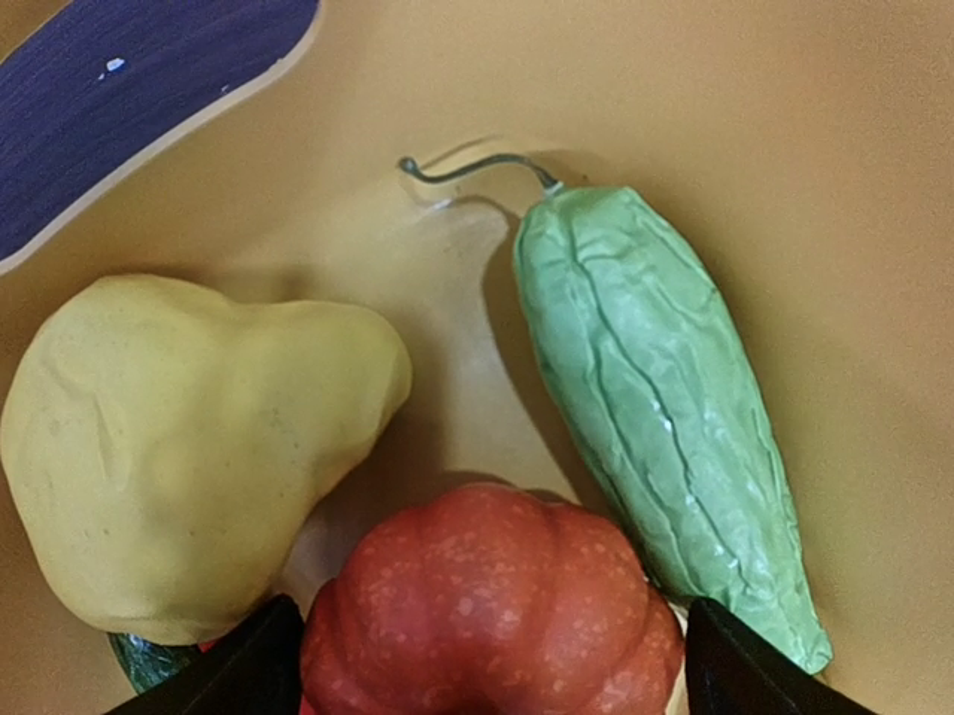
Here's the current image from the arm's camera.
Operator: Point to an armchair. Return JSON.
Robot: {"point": null}
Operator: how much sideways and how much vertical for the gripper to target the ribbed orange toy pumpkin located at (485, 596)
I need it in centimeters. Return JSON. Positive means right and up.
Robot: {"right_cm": -0.2, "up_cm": 3.0}
